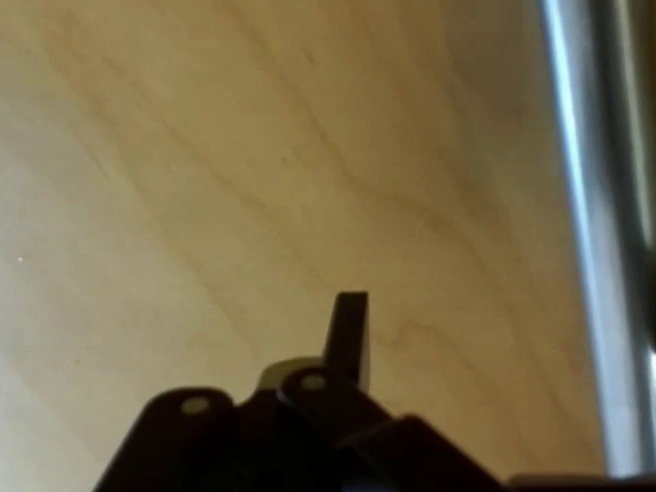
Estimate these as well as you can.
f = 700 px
Is the surface at (255,97) nearer to the camera than the surface at (69,235), or the other way round?
=> the surface at (255,97)
Is the surface at (52,144) nearer to the camera than the surface at (357,34), or the other way round?
=> the surface at (357,34)
Is the surface at (126,76) nearer to the camera than the surface at (177,344), or the other way round?
=> the surface at (126,76)
Guess how far the surface at (383,148) is from the lens.
=> 16.5 centimetres
